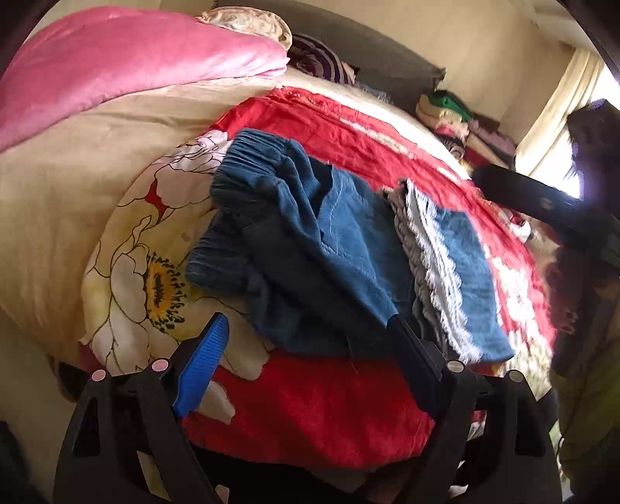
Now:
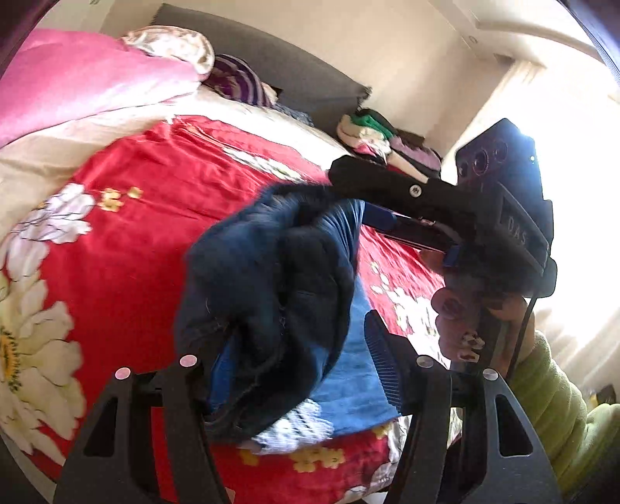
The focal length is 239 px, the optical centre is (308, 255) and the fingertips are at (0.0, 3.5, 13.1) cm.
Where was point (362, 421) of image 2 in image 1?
[492, 353]
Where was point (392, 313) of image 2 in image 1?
[497, 276]
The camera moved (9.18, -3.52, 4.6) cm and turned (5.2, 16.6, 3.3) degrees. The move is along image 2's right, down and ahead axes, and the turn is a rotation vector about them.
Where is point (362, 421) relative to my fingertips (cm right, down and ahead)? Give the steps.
In image 1: (492, 353)
Lens distortion: too large to triangulate
Estimated depth: about 16.7 cm
Right of the camera: about 4.7 cm
Down from the camera: about 14.4 cm
From the fingertips = (right, down, depth) - fingertips = (4.7, 14.4, 16.7) - (0.0, 3.5, 13.1) = (4.7, 10.9, 3.6) cm
Would closing now pinch that exact spot? no
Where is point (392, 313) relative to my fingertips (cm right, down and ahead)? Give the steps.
In image 1: (497, 276)
Lens distortion: too large to triangulate
Estimated depth: about 32.0 cm
Right of the camera: about 12.1 cm
Down from the camera: about 8.2 cm
From the fingertips = (right, down, depth) - fingertips = (12.1, 8.2, 32.0) - (0.0, 3.5, 13.1) = (12.1, 4.7, 18.9) cm
Would closing now pinch that exact spot? no
